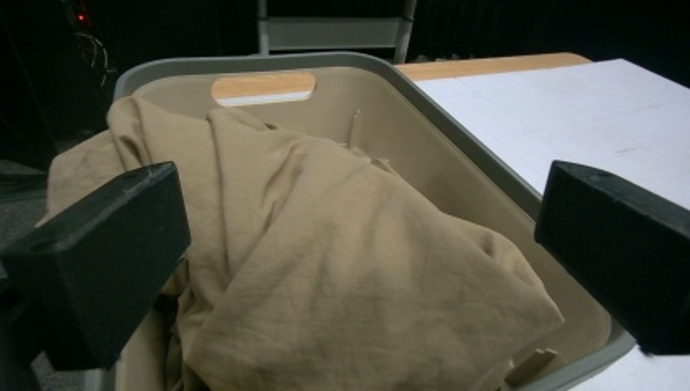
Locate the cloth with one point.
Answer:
[342, 269]

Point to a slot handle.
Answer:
[266,87]

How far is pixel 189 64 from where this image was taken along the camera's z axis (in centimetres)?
27.4
